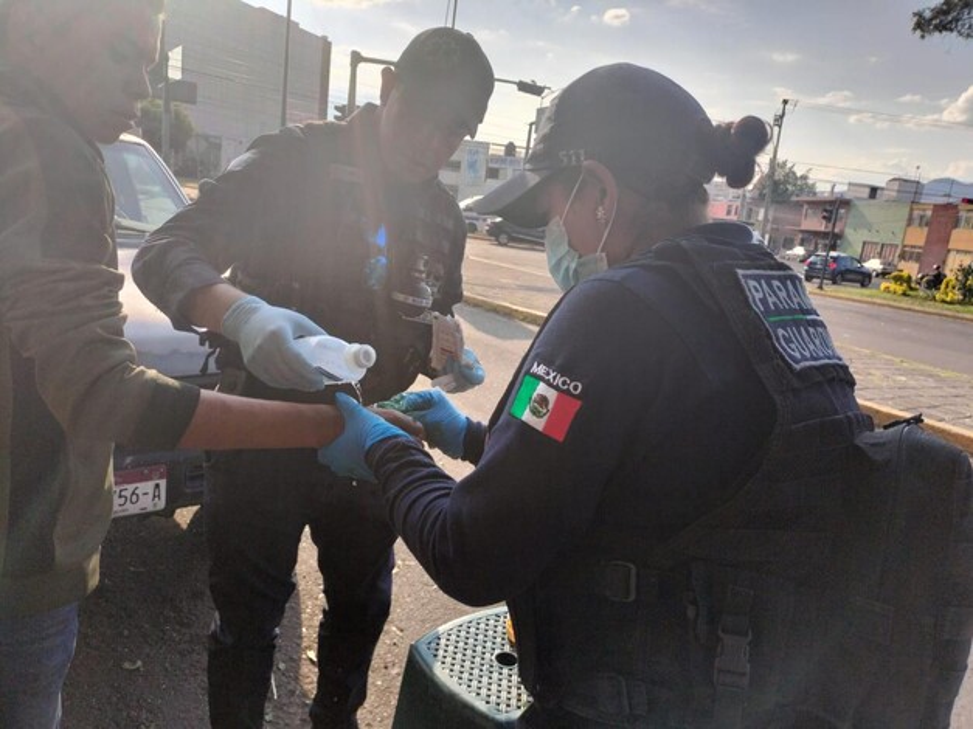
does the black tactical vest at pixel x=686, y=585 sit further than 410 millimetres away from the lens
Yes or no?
Yes
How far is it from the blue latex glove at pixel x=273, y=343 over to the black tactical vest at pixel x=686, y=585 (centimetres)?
Around 53.8 centimetres, point to point.
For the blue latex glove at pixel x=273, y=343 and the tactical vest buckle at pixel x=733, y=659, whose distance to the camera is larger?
the blue latex glove
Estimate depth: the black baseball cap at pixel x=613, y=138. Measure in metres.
Looks like 1.022 metres.
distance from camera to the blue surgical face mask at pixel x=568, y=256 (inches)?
Close to 47.0 inches.
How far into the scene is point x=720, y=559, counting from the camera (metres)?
0.927 metres or so.
